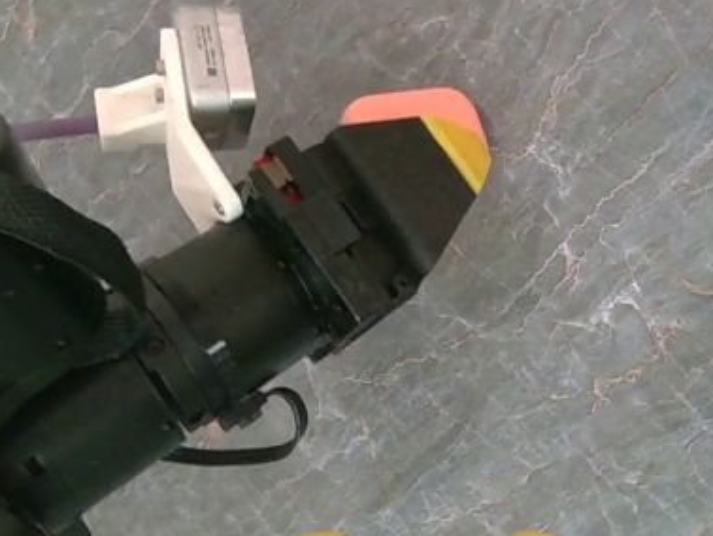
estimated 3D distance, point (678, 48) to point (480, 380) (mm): 158
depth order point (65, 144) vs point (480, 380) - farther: point (65, 144)
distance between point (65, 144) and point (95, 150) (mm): 23
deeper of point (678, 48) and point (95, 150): point (95, 150)
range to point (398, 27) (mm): 340
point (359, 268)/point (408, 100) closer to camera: point (359, 268)
